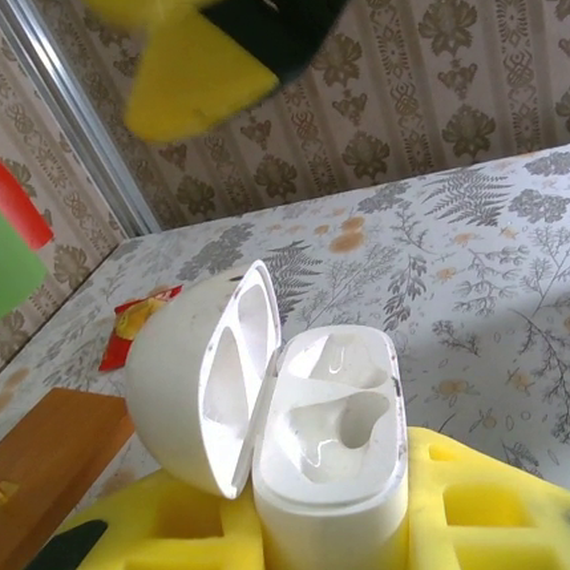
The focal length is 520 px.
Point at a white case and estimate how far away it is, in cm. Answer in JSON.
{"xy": [332, 484], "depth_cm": 6.2}
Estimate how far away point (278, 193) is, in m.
0.786
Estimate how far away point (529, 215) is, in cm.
50.8
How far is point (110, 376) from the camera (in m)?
0.514
